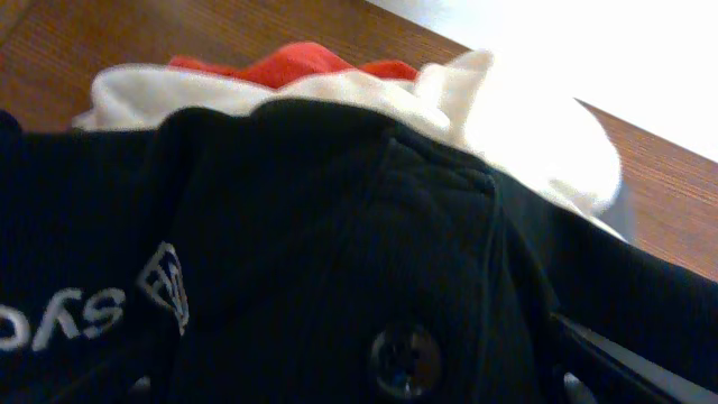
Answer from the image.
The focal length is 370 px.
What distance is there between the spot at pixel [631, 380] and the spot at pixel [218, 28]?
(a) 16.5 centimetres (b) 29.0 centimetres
b
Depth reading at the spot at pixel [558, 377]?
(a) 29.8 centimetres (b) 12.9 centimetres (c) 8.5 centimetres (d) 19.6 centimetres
c
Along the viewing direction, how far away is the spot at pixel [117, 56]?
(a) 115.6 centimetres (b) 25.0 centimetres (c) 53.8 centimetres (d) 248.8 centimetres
b
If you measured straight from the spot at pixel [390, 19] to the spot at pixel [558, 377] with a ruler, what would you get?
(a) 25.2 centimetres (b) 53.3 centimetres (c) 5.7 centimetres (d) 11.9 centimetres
a
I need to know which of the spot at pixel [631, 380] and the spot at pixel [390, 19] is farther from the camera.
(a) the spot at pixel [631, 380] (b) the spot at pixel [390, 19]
b
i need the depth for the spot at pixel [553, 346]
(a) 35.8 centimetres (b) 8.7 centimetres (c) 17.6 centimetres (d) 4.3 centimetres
b
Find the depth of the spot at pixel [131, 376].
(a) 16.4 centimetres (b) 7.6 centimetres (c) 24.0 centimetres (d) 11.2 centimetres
b
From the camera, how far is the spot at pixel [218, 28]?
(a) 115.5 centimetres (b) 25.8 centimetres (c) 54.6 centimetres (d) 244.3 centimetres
b
